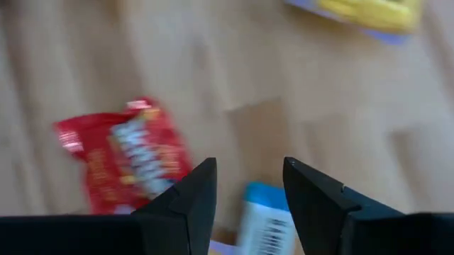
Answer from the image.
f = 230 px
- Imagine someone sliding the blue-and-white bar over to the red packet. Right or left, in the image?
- left
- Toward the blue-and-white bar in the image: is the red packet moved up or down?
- down
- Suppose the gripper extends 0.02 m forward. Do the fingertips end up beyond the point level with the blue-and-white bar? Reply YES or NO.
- YES
